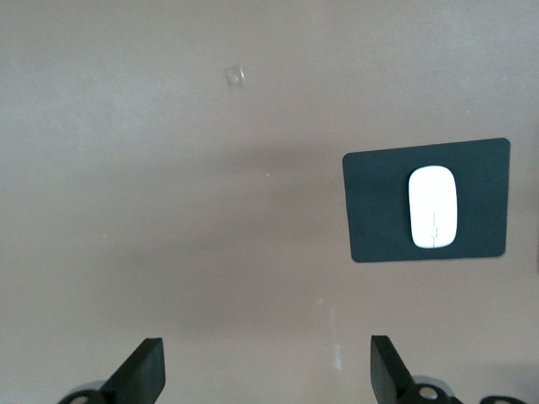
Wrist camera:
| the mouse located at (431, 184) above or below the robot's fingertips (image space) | above |
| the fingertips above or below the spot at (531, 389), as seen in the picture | above |
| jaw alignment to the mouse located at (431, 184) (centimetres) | 19 to the right; 7 up |
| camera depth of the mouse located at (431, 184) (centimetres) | 46 |
